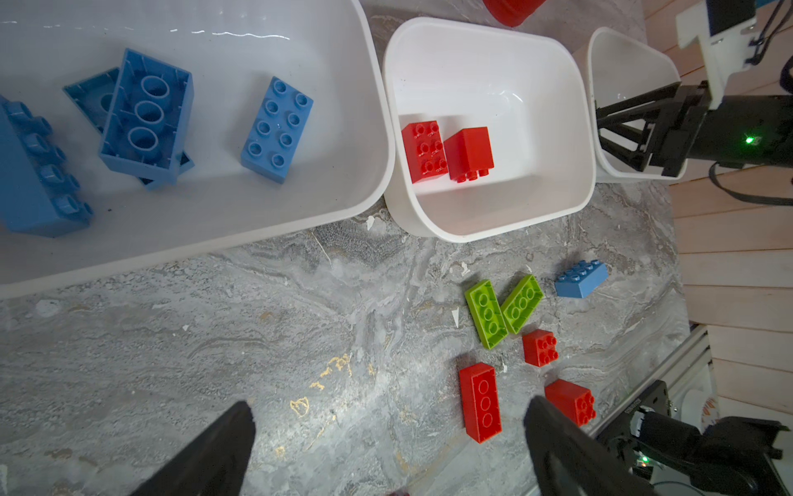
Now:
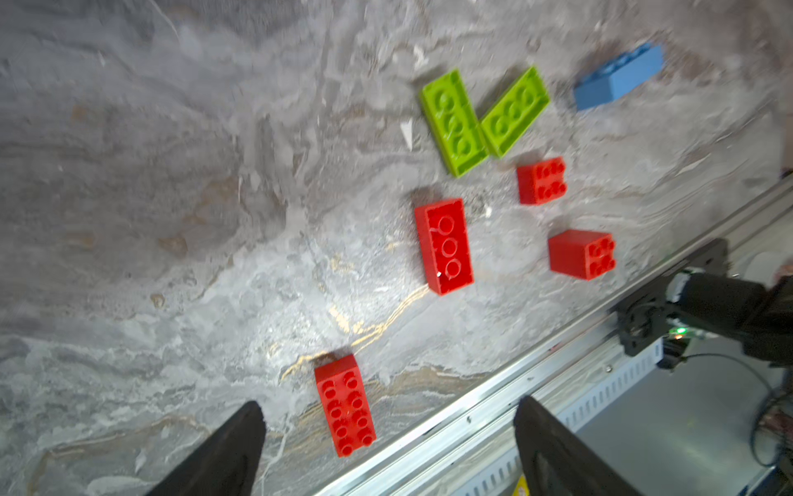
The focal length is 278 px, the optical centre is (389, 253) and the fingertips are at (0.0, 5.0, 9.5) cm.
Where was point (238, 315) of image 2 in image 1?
[332, 462]
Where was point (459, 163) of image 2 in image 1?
[488, 337]
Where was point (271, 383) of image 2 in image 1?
out of view
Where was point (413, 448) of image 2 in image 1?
out of view
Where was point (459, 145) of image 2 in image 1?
[489, 326]
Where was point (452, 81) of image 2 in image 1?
[486, 286]
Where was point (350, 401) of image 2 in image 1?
out of view
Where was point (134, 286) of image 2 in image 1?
[266, 441]
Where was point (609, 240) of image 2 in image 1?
[590, 395]
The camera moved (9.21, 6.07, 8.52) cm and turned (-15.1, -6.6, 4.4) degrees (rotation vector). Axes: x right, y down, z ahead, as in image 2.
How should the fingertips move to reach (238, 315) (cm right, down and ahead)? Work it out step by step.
Match in image 1: (332, 462)
Lens distortion: small
With the camera's turn undone = (332, 462) rotated by (15.1, 6.6, -4.4) degrees = (382, 365)
Parallax in x = 382 - 238 = 144 px
Pixels from centre = 382 - 389 = -7 px
Depth = (focal length * move right - pixels from centre * move ahead) / parallax = (278 * 9.21 - (-7) * 8.52) / 144 = (2560.38 - (-59.64)) / 144 = 2620.02 / 144 = 18.2 cm
Right of the camera ≈ -9.9 cm
Down from the camera ≈ 3.8 cm
Offset = (right, down, depth) - fingertips = (-9.9, 3.8, 18.2) - (0.0, 5.0, 9.5) = (-9.9, -1.2, 8.7) cm
Between the fingers? no
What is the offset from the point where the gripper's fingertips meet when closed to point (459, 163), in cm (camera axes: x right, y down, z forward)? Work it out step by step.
Match in image 1: (488, 337)
Lens distortion: small, but non-square pixels can throw off triangulation
Depth ≈ 21.4 cm
Right of the camera ≈ 5.4 cm
Down from the camera ≈ -6.5 cm
Offset = (right, down, depth) - fingertips = (5.4, -6.5, 21.4) - (0.0, 5.0, 9.5) = (5.4, -11.5, 11.9) cm
Between the fingers? no
